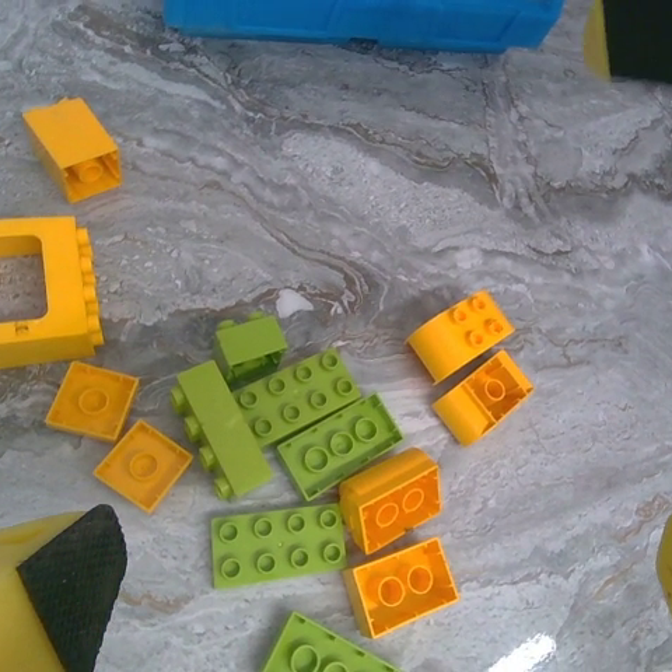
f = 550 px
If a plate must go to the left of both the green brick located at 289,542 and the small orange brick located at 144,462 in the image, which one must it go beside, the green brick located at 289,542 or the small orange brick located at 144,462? the small orange brick
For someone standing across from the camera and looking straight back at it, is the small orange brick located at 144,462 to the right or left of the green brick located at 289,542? right
